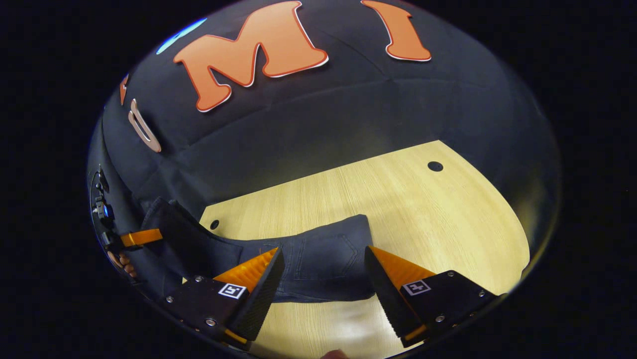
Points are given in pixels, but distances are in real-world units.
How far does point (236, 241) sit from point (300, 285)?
28.3 centimetres

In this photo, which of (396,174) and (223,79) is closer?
(223,79)

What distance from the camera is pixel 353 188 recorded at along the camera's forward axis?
0.485m

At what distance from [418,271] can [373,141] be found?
1.580 feet

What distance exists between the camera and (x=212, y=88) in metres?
0.263

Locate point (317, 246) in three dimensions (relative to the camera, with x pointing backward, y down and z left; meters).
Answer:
(-0.332, 0.159, 0.006)

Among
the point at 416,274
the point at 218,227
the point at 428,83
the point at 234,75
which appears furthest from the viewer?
the point at 218,227

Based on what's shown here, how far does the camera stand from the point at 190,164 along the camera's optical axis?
45.6 centimetres

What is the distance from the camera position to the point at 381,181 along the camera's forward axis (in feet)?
1.553

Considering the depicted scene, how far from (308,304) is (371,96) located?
1.936ft

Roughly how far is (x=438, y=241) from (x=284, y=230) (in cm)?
40.9

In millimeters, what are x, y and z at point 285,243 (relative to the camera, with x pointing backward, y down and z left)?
(-371, 171, 85)

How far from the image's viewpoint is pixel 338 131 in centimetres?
44.5

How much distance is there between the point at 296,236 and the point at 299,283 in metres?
0.141

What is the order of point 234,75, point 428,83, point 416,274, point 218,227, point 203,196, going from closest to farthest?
point 416,274
point 234,75
point 428,83
point 218,227
point 203,196

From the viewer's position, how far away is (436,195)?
36.4 cm

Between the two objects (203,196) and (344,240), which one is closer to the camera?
(344,240)

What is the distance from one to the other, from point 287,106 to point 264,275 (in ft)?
1.307

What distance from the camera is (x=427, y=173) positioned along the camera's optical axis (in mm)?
436

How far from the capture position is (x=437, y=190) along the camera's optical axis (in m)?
0.374

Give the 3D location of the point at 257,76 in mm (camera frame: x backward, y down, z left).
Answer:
(-271, -282, 144)

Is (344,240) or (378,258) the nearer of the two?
(378,258)

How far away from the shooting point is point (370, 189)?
1.519 ft
